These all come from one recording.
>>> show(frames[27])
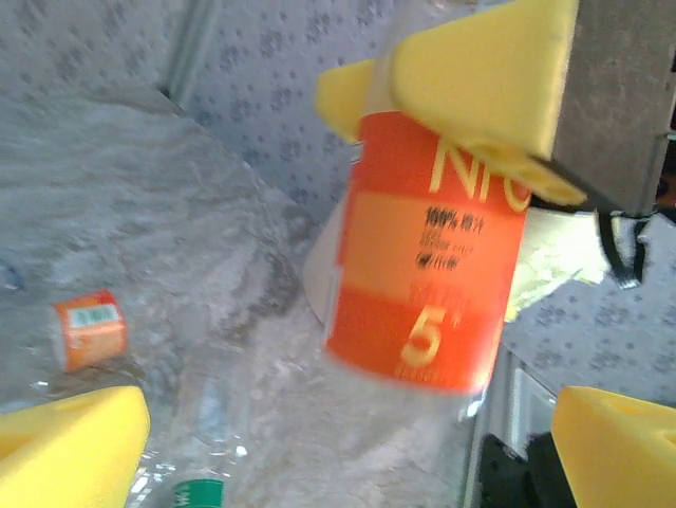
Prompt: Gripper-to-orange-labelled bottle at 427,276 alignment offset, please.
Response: right 2.2 cm / up 1.7 cm

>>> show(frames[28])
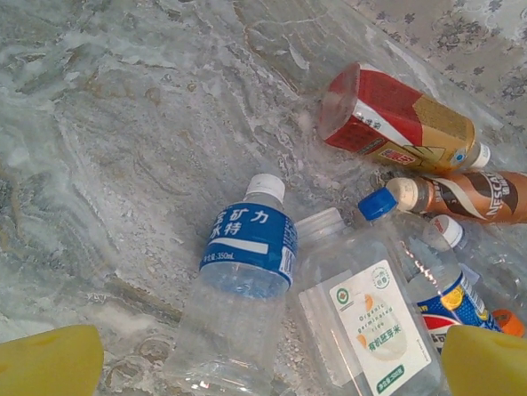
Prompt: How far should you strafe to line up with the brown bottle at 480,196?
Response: right 20.1 cm

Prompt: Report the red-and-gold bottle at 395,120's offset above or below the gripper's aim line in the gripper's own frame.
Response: up 1.6 cm

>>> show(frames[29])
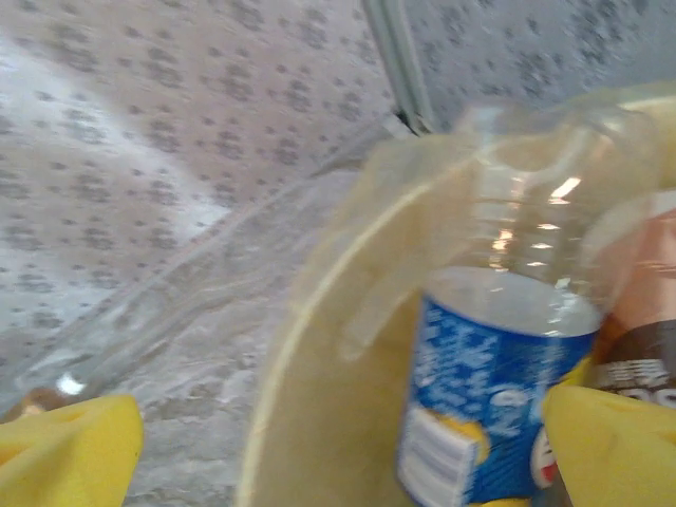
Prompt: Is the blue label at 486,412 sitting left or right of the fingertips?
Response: right

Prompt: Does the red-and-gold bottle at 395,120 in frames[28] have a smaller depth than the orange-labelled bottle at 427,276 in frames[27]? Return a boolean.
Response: false

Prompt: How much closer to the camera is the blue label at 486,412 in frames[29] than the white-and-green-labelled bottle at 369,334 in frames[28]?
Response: 12.8 cm

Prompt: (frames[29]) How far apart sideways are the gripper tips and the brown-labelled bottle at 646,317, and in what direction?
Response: right 9.4 cm

